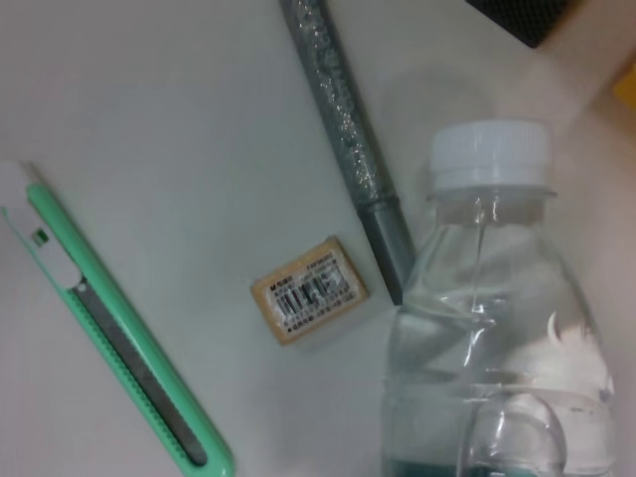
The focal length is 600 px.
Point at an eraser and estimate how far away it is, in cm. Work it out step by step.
Position in the image: (319, 285)
Edge pixels: (264, 317), (352, 266)
Apparent span = √((352 - 264)² + (317 - 266)²) = 102 px
True span ≈ 3.2 cm
Distance from the camera = focal length · true span / apparent span = 600 · 3.2 / 102 = 18.8 cm
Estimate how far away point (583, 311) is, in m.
0.176
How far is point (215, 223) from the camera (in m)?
0.201
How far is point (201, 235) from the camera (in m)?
0.201
